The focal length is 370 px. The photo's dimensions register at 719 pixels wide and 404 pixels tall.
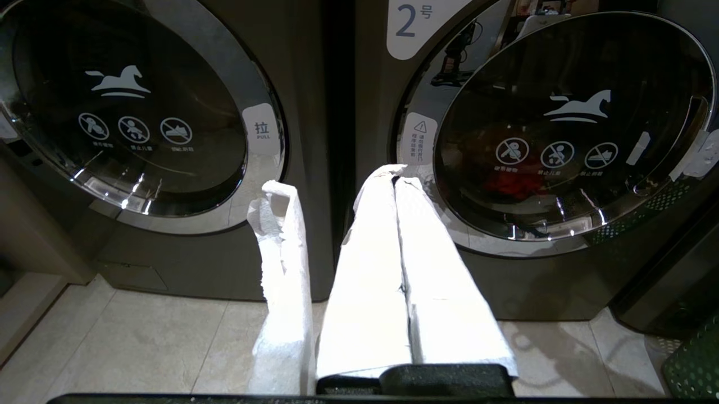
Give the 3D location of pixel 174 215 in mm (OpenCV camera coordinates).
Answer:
(-390, 23, 806)

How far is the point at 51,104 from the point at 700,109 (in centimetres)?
106.8

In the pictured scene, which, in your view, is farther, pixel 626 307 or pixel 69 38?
pixel 626 307

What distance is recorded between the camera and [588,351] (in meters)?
0.938

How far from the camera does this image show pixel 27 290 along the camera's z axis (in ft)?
3.505

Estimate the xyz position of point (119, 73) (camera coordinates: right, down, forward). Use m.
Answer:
(-0.381, -0.216, 0.604)

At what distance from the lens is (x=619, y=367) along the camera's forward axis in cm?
90.7

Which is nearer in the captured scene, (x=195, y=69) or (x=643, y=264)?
(x=195, y=69)

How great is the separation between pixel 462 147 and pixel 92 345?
1078 mm

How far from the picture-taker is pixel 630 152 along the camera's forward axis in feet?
2.009

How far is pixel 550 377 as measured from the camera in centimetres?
89.4

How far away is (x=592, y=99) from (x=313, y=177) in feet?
1.610

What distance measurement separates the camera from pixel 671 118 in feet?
1.851

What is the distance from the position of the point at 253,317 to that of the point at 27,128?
26.12 inches

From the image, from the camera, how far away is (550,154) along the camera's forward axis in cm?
62.3

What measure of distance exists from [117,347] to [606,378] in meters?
1.266

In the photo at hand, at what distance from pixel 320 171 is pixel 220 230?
0.929ft

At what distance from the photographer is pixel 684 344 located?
0.818 meters

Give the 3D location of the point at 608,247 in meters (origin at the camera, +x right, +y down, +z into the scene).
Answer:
(0.542, 0.091, 0.768)

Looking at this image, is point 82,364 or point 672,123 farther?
point 82,364

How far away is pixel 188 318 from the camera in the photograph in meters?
1.044
